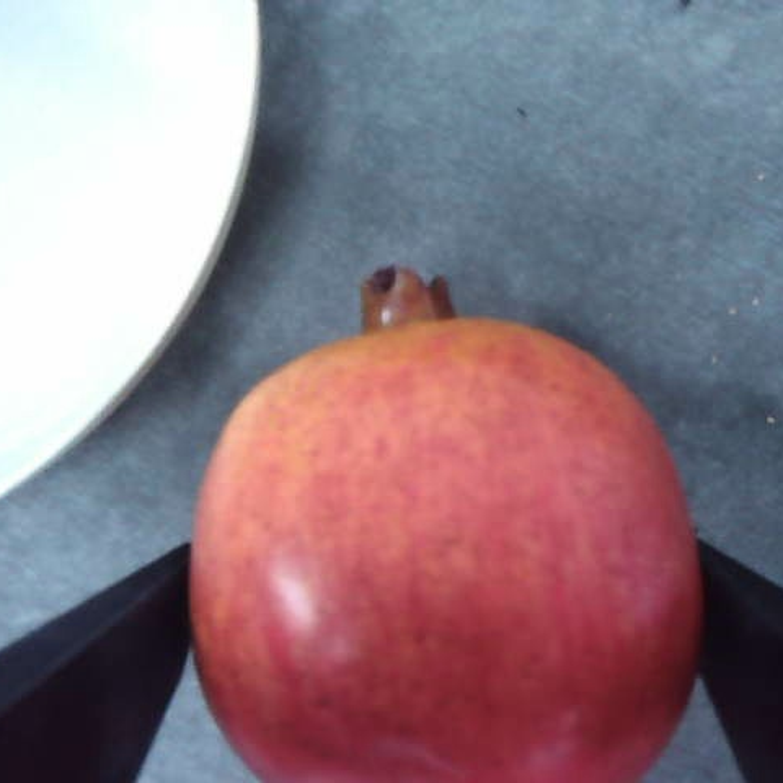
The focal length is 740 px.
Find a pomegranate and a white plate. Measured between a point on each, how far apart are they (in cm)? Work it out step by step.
Pomegranate: at (446, 578), depth ≈ 7.9 cm
White plate: at (79, 131), depth ≈ 16.8 cm
Difference in the image plane ≈ 11.4 cm
Depth difference = 16.8 − 7.9 = 8.9 cm
Distance = √(difference in the image plane² + depth difference²) = √(11.4² + 8.9²) = 14.5 cm
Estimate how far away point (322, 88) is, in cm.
16.6
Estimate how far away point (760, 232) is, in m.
0.152
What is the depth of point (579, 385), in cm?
9.4
